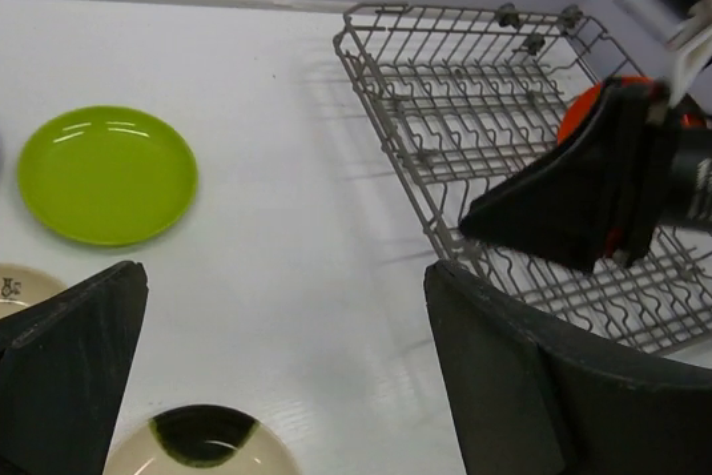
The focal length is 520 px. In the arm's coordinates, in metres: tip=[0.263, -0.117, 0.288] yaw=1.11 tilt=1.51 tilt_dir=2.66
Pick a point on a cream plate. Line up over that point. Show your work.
Cream plate: pixel (202, 465)
Going straight down, the gripper lands at: (189, 455)
Error right in the image ~ 0.011 m
Error up in the image ~ -0.006 m
Image right, in the arm's axes = (cos(yaw), sin(yaw)) = (cos(1.11), sin(1.11)) = (0.445, 0.896)
Image up, in the arm's axes = (-sin(yaw), cos(yaw)) = (-0.896, 0.445)
Move = error right * image right + error up * image up = 0.011 * (0.445, 0.896) + (-0.006) * (-0.896, 0.445) = (0.010, 0.007) m
Goal = tip + move = (0.263, -0.117) + (0.010, 0.007) = (0.273, -0.110) m
Distance to move = sqrt(0.010**2 + 0.007**2) = 0.012 m
Lined up before the move (within 0.02 m)? 0.012 < 0.02, so yes
